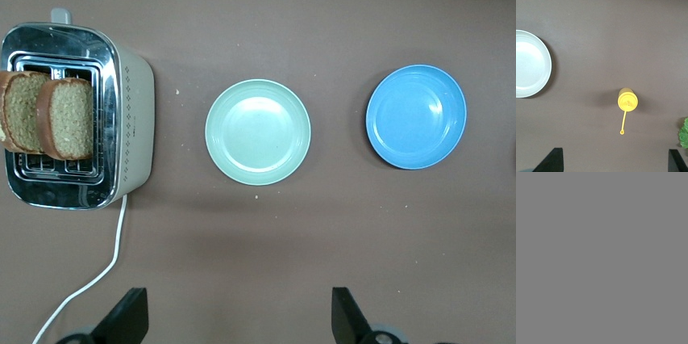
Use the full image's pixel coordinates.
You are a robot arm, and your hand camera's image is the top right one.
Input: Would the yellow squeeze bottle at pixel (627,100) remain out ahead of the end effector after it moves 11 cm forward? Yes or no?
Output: Yes
